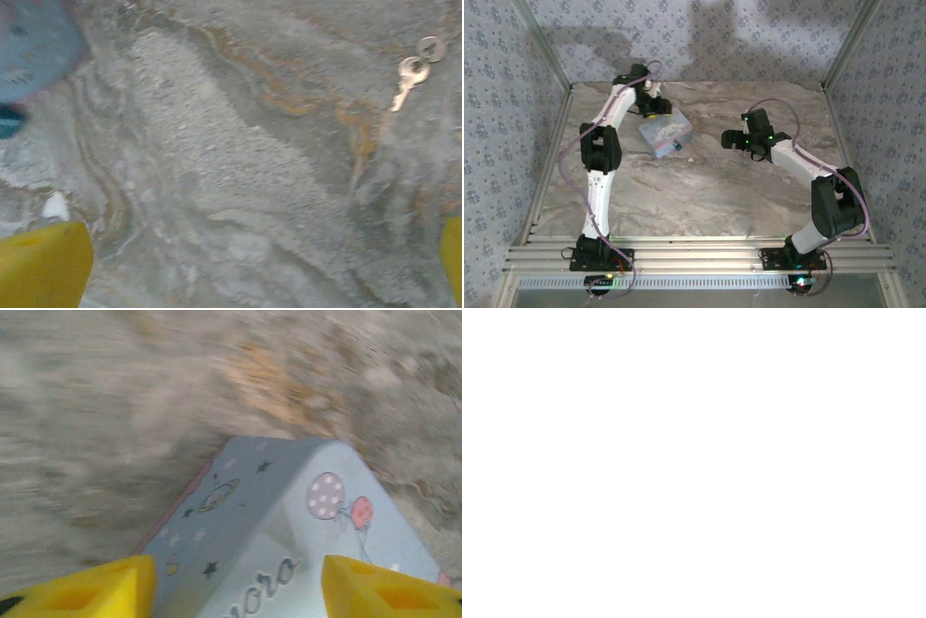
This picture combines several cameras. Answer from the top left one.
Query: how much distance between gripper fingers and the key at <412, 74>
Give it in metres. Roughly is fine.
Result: From the end effector fingertips to the key at <412, 74> it is 0.13m.
